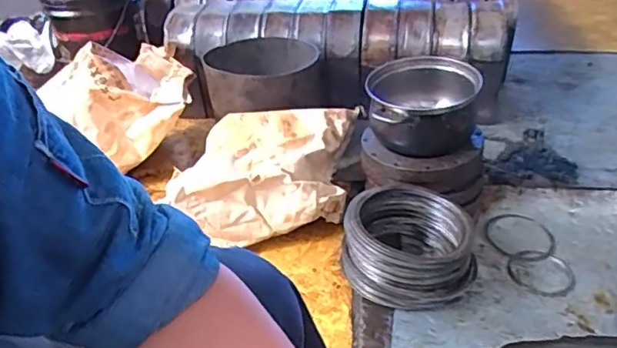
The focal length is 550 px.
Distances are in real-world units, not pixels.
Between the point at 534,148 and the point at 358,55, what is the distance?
543mm

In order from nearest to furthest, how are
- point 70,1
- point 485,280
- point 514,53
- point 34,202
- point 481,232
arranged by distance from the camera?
point 34,202 → point 485,280 → point 481,232 → point 70,1 → point 514,53

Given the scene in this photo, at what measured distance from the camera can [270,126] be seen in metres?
1.20

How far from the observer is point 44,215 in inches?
11.13

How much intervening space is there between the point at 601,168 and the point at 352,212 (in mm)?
764

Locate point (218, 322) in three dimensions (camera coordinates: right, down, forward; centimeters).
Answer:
(-5.8, 9.7, 35.7)

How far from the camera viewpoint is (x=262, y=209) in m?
1.10

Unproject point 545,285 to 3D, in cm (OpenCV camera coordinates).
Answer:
(43.4, 20.3, 100.6)

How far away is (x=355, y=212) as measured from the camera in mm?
960

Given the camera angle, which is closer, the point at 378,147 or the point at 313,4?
the point at 378,147

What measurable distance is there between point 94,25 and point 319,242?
43.00 inches

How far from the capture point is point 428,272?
888 mm

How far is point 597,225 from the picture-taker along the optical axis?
3.728 feet

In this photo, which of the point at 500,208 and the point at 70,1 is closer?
the point at 500,208

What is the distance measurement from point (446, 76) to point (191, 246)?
0.96m

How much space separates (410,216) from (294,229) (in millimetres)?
248

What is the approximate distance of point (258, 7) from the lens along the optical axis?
1.73 meters

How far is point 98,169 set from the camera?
12.72 inches

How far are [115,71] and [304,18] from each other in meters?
0.58

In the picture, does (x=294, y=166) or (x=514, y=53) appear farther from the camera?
(x=514, y=53)

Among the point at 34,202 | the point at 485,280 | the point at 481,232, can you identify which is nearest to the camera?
the point at 34,202

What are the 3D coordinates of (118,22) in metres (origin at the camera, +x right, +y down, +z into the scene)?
(-0.608, -0.484, 1.761)

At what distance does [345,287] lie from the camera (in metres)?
1.03
